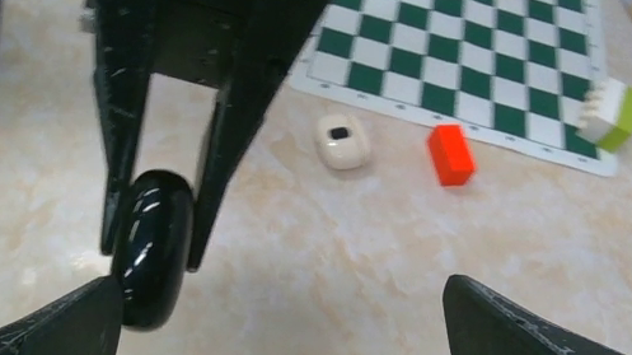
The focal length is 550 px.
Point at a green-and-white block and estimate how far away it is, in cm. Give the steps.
Location: (614, 112)
Edges: (595, 144), (625, 84)
Size in pixels = √((625 − 595)² + (144 − 84)²) = 67 px
True size ≈ 6.8 cm
Distance from the camera = focal length × true size ÷ size in pixels = 550 × 6.8 ÷ 67 = 55.8 cm
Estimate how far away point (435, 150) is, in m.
0.494
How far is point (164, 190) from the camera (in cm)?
17.5
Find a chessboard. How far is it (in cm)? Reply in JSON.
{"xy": [471, 26], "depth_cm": 60.4}
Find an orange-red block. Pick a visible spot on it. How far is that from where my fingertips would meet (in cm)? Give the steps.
Where the fingertips would meet: at (283, 290), depth ≈ 14.9 cm
Orange-red block: at (452, 153), depth ≈ 47.8 cm
Ahead = object depth − fingertip depth = 47.8 − 14.9 = 32.9 cm
Right of the fingertips ≈ 13.8 cm
Down from the fingertips ≈ -7.3 cm
Total distance = √(ahead² + right² + down²) = √(32.9² + 13.8² + (-7.3)²) = 36.4 cm
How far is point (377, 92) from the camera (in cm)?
53.2
